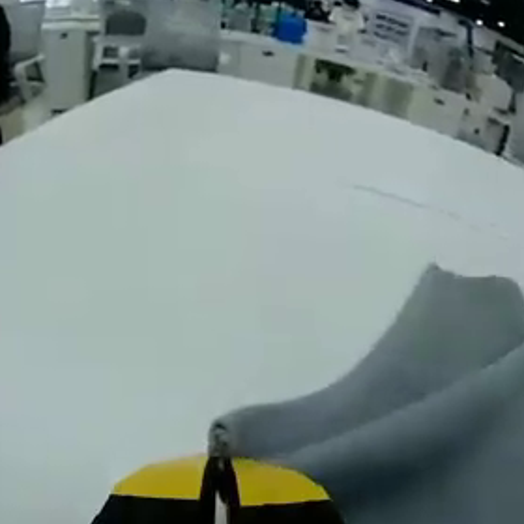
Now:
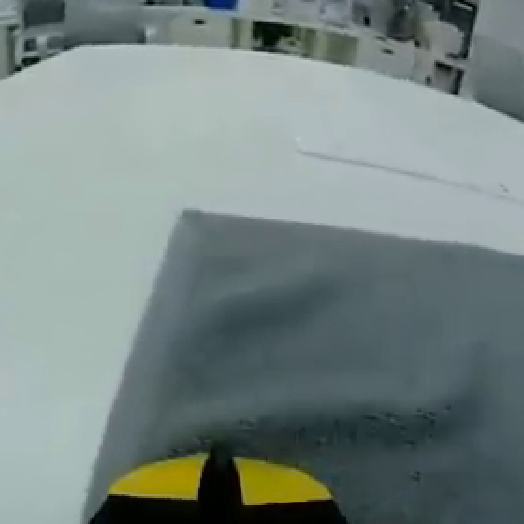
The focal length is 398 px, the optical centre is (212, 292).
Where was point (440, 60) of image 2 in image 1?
[489, 114]
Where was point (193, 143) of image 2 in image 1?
[277, 168]
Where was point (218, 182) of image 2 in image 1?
[294, 195]
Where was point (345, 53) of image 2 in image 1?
[399, 101]
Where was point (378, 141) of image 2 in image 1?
[404, 183]
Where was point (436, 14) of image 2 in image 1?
[493, 65]
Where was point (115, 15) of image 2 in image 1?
[191, 37]
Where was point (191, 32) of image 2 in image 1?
[260, 63]
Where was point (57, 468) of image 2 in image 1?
[218, 306]
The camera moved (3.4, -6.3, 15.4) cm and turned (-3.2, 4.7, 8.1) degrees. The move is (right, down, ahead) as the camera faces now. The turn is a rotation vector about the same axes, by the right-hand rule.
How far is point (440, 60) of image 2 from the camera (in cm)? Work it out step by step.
In image 1: (489, 114)
Lens distortion: too large to triangulate
Depth by eye ≈ 219.4 cm
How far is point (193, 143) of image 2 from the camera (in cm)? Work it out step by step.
In image 1: (277, 168)
Lens distortion: too large to triangulate
Depth by eye ≈ 31.6 cm
